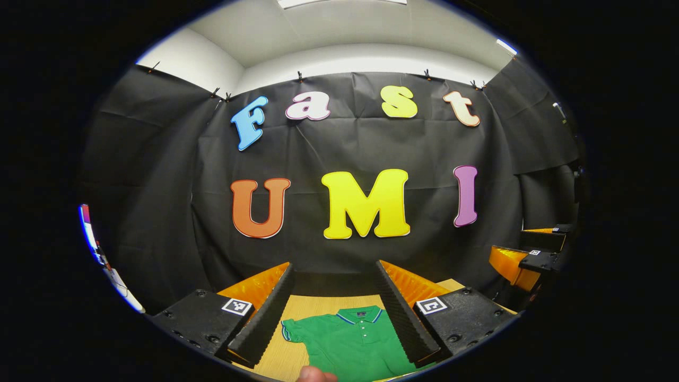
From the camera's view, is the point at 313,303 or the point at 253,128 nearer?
the point at 313,303

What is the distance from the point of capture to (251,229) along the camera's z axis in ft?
2.195

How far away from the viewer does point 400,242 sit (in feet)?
2.092

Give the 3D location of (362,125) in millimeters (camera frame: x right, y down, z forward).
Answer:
(111, -357, 721)

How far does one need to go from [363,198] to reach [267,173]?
446 millimetres

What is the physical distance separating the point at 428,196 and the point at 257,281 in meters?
0.693

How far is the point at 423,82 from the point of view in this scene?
717mm

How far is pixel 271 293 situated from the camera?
88mm

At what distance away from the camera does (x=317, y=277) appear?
24.78 inches

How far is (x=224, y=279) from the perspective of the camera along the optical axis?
2.061ft

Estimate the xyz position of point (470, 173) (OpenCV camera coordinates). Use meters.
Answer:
(0.569, -0.097, 0.564)

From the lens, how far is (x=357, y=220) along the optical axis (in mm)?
652

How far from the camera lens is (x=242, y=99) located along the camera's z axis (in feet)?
2.739

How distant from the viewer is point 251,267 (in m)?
0.643

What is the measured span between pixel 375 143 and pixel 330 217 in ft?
1.340

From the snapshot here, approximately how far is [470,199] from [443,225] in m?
0.179

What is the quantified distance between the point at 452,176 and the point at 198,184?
1.244 metres

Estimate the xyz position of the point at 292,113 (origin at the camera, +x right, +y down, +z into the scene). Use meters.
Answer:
(-0.236, -0.469, 0.761)

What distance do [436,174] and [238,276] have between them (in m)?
1.079
